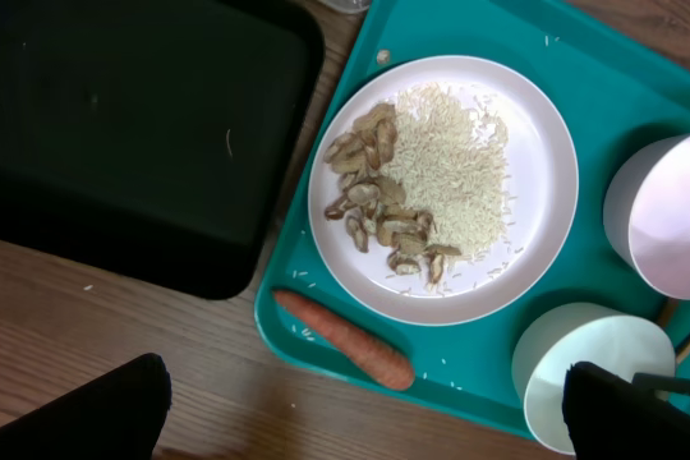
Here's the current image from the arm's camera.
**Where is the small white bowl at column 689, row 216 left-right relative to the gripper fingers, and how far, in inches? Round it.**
Just about 10 in to the right.

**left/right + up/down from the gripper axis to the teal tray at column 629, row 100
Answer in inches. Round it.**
In the end effector's frame, pointing the fingers straight at the teal tray at column 629, row 100 calls for a shift of 7 in to the right and 1 in up.

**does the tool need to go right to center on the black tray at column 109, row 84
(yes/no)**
No

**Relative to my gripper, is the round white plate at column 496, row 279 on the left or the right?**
Right, that's it.

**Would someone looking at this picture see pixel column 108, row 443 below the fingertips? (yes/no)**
Yes.

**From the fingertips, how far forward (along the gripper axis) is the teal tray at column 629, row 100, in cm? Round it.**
Still 24 cm.

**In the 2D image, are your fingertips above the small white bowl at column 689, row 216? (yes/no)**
No.

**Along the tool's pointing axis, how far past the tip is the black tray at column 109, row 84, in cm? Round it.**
Close to 20 cm.

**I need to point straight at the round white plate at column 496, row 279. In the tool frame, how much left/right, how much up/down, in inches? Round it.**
It's 4 in to the right and 4 in down in the gripper's frame.

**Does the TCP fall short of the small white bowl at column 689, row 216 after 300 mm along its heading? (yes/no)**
No

